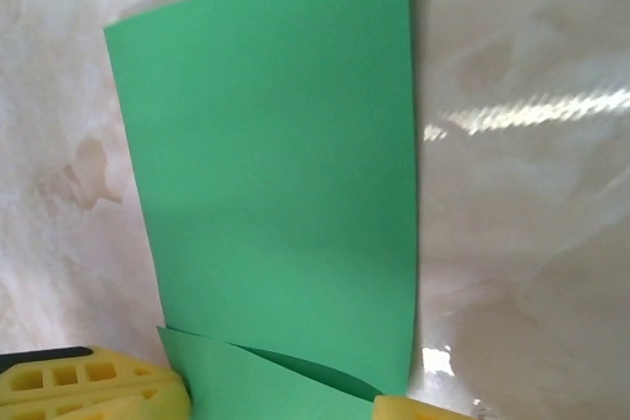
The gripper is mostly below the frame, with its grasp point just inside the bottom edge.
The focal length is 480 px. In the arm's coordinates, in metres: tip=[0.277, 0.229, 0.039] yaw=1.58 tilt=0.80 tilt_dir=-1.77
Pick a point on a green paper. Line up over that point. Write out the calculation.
Green paper: pixel (264, 418)
Spot straight below the gripper: (353, 357)
Offset right in the image ~ -0.030 m
Offset up in the image ~ -0.035 m
Image right, in the arm's axes = (cos(yaw), sin(yaw)) = (cos(1.58), sin(1.58)) = (-0.009, 1.000)
Image up, in the arm's axes = (-sin(yaw), cos(yaw)) = (-1.000, -0.009)
Move = offset right * image right + offset up * image up = -0.030 * (-0.009, 1.000) + (-0.035) * (-1.000, -0.009) = (0.035, -0.030) m
New position = tip + move = (0.277, 0.229) + (0.035, -0.030) = (0.312, 0.199) m
Distance to move = sqrt(0.035**2 + (-0.030)**2) = 0.046 m
Lined up before the move (within 0.02 m)? 0.046 >= 0.02, so no
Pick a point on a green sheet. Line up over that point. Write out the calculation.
Green sheet: pixel (264, 89)
Spot straight below the gripper: (353, 357)
Offset right in the image ~ -0.027 m
Offset up in the image ~ 0.060 m
Image right, in the arm's axes = (cos(yaw), sin(yaw)) = (cos(1.58), sin(1.58)) = (-0.009, 1.000)
Image up, in the arm's axes = (-sin(yaw), cos(yaw)) = (-1.000, -0.009)
Move = offset right * image right + offset up * image up = -0.027 * (-0.009, 1.000) + 0.060 * (-1.000, -0.009) = (-0.060, -0.028) m
New position = tip + move = (0.277, 0.229) + (-0.060, -0.028) = (0.217, 0.201) m
Distance to move = sqrt((-0.060)**2 + (-0.028)**2) = 0.066 m
Lined up before the move (within 0.02 m)? 0.066 >= 0.02, so no
